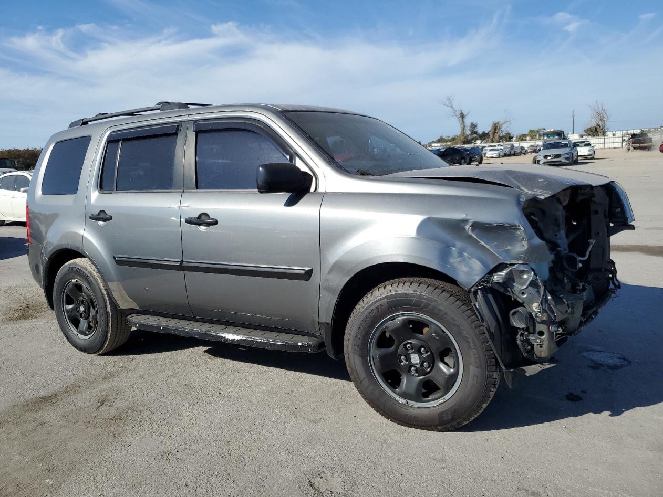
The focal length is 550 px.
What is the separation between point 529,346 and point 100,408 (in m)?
2.82

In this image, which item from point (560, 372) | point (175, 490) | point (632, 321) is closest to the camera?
point (175, 490)

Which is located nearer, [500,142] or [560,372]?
[560,372]

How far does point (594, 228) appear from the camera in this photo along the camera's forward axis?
3778 mm

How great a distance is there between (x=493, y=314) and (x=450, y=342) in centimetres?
31

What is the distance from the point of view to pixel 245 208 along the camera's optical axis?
12.1ft

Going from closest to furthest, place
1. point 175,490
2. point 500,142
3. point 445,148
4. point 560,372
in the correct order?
point 175,490, point 560,372, point 445,148, point 500,142

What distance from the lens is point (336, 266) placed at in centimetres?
335

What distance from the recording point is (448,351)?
3.16 meters

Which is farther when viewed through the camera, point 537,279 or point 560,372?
point 560,372

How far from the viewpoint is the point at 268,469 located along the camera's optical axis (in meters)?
2.93

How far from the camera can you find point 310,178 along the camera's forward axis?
3.53 metres

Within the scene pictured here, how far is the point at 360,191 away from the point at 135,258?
6.35 ft

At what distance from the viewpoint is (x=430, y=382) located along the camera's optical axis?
3.26 metres

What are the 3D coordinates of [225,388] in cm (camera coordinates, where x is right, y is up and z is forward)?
(-77, -101, 399)

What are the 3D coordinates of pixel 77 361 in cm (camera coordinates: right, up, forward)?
(-216, -96, 471)

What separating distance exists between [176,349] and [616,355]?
360 cm

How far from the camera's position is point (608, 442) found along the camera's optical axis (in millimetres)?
3006

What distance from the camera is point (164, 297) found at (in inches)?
166

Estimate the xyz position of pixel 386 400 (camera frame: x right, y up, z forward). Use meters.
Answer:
(0.33, -0.90, 3.29)

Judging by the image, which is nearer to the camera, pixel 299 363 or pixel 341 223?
pixel 341 223

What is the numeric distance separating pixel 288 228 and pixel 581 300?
178cm

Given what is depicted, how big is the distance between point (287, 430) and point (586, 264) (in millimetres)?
2330
